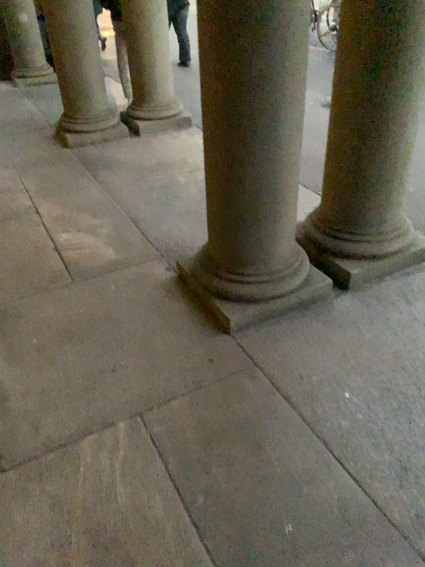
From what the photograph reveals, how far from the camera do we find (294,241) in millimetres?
2332

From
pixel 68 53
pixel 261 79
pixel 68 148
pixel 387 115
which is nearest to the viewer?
pixel 261 79

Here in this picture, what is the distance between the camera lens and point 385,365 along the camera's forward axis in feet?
6.30

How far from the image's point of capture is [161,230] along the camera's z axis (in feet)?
9.62

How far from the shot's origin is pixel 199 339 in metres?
2.09

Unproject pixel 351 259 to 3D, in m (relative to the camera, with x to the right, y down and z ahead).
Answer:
(0.71, -0.09, 2.39)

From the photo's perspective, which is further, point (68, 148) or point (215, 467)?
point (68, 148)

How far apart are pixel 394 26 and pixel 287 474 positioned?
5.72 ft

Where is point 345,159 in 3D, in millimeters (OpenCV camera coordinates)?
(636, -560, 2238)

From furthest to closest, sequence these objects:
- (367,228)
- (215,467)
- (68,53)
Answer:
(68,53)
(367,228)
(215,467)

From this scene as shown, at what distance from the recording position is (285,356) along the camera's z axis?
1.98 m

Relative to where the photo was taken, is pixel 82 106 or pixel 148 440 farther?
pixel 82 106

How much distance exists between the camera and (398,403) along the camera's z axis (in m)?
1.75

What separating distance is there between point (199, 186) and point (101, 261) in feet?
3.66

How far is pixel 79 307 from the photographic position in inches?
90.4

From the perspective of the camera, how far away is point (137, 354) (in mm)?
2012

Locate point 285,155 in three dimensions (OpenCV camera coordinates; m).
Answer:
(0.30, -0.50, 1.92)

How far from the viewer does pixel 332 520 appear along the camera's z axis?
1.39m

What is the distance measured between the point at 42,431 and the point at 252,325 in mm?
971

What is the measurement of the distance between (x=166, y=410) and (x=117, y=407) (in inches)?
7.3

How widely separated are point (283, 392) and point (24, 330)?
47.9 inches

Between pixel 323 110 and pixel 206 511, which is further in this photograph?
pixel 323 110

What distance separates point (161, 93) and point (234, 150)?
302cm
